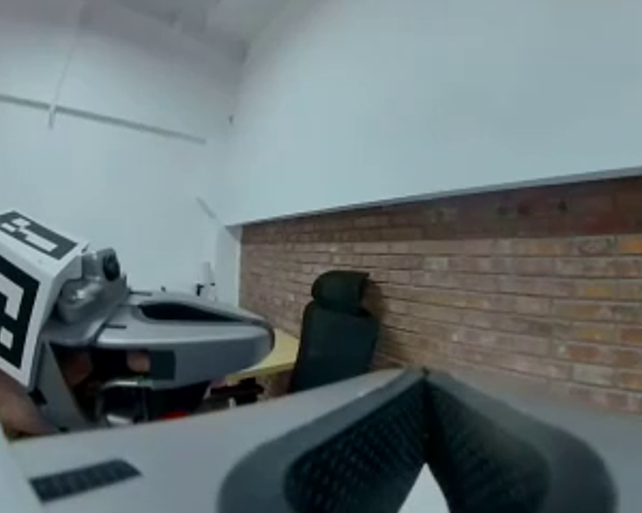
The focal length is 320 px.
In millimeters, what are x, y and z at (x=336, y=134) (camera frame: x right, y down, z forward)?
(47, -541, 1408)

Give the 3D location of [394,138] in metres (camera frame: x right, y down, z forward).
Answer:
(0.243, -0.422, 1.091)

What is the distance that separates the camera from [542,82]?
2.031ft

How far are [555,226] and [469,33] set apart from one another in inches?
26.92

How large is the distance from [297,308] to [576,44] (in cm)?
181.4

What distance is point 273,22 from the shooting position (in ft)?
7.635

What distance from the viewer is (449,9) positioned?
877mm

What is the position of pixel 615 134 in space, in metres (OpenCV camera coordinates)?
(0.624, -0.267, 0.476)

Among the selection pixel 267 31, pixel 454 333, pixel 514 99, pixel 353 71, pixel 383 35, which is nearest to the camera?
pixel 514 99

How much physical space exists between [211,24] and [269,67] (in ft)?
3.051

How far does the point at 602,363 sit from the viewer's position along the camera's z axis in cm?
61.1

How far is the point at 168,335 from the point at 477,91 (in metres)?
0.953

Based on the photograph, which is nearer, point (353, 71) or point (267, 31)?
point (353, 71)

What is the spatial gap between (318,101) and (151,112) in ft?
5.344

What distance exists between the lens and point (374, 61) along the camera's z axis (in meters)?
1.204

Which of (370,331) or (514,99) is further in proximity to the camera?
(370,331)

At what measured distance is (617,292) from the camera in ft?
1.908

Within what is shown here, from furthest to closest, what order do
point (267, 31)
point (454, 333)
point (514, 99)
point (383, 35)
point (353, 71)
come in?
1. point (267, 31)
2. point (353, 71)
3. point (383, 35)
4. point (454, 333)
5. point (514, 99)

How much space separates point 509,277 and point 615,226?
34.8 centimetres

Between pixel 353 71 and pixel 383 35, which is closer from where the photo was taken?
pixel 383 35

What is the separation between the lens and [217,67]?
107.89 inches

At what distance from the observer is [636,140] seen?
1.435ft

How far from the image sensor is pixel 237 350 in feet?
0.686
